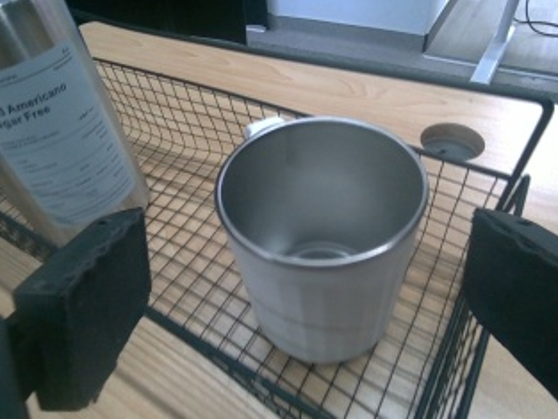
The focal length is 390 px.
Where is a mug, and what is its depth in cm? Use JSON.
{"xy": [323, 232], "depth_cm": 24.2}
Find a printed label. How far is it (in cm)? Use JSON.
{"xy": [41, 125], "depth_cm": 20.6}
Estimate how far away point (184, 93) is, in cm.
41.6
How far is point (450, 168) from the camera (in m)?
0.303
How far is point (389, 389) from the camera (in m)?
0.198
